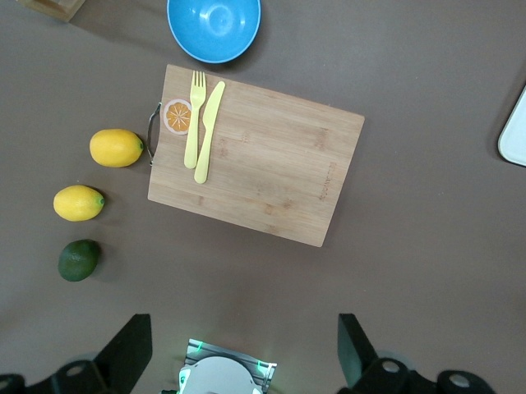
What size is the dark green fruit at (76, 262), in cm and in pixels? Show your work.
True span ≈ 7.7 cm
Edge pixels: (71, 280), (84, 240)
Span in the image = √((84 − 71)² + (280 − 240)²) = 42 px
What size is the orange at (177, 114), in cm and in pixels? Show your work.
True span ≈ 5.5 cm
Edge pixels: (177, 99), (177, 133)
Span in the image = 133 − 99 = 34 px
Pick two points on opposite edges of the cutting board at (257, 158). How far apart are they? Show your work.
True span ≈ 32.2 cm
Edge pixels: (159, 131), (342, 182)
Span in the image = √((342 − 159)² + (182 − 131)²) = 190 px
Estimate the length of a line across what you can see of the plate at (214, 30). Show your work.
True span ≈ 12.4 cm
Edge pixels: (172, 31), (256, 31)
Span in the image = 256 − 172 = 84 px
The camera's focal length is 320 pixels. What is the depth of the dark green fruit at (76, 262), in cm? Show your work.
Depth = focal length × true span / span in the image = 320 × 7.7 / 42 = 58.7 cm
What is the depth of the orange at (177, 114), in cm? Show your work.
Depth = focal length × true span / span in the image = 320 × 5.5 / 34 = 51.8 cm
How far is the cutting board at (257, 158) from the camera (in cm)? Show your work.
Depth = focal length × true span / span in the image = 320 × 32.2 / 190 = 54.2 cm
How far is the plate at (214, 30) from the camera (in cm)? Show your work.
Depth = focal length × true span / span in the image = 320 × 12.4 / 84 = 47.2 cm
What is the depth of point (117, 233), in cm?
61.8
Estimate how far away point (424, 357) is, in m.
0.636
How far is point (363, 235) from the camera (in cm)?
57.5
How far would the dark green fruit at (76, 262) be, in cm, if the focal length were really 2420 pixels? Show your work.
Depth = focal length × true span / span in the image = 2420 × 7.7 / 42 = 443.7 cm
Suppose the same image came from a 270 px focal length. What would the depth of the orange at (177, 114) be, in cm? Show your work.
Depth = focal length × true span / span in the image = 270 × 5.5 / 34 = 43.7 cm
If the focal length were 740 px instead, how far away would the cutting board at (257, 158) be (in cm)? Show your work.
Depth = focal length × true span / span in the image = 740 × 32.2 / 190 = 125.4 cm
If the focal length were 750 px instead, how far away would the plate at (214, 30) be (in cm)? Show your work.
Depth = focal length × true span / span in the image = 750 × 12.4 / 84 = 110.7 cm
